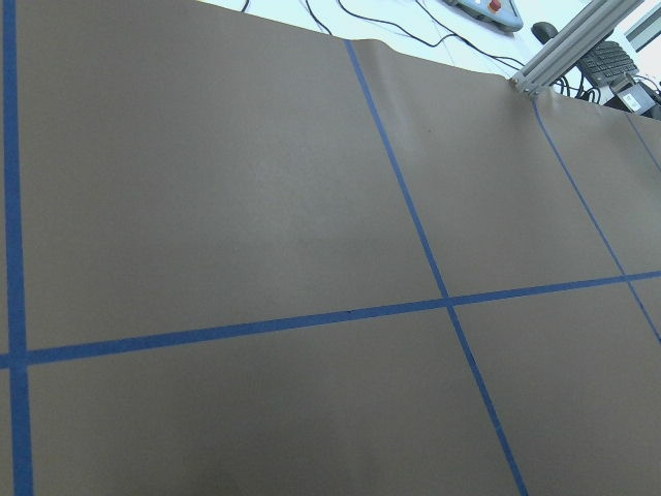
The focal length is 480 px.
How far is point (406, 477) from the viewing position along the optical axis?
408 millimetres

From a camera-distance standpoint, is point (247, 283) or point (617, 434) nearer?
point (247, 283)

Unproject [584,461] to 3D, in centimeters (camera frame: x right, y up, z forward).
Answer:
(27.5, -22.9, 51.8)

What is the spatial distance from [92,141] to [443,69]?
566 millimetres

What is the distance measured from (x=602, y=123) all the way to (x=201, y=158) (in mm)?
901

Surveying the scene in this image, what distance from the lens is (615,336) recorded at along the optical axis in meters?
0.66

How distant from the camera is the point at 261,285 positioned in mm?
428

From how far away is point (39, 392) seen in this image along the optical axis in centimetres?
31.1

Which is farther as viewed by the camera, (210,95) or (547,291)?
(547,291)

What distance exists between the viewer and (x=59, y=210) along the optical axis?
372 mm

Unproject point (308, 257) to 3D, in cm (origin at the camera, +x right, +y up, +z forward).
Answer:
(-2.2, -0.8, 46.8)

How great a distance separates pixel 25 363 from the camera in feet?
1.03

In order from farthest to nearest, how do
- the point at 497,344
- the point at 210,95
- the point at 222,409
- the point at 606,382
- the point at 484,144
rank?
1. the point at 484,144
2. the point at 606,382
3. the point at 497,344
4. the point at 210,95
5. the point at 222,409

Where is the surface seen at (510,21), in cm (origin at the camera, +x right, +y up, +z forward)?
(46.3, 58.8, 122.9)

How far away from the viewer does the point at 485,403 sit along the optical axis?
49.0 cm

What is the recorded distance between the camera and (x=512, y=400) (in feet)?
1.67

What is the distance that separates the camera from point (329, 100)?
59.8 cm

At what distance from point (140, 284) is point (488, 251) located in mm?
422

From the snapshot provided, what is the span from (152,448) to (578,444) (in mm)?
449

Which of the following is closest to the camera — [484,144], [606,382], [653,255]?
[606,382]

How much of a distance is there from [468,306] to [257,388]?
0.27m

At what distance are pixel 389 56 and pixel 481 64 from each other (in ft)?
1.60

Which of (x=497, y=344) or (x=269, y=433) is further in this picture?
(x=497, y=344)
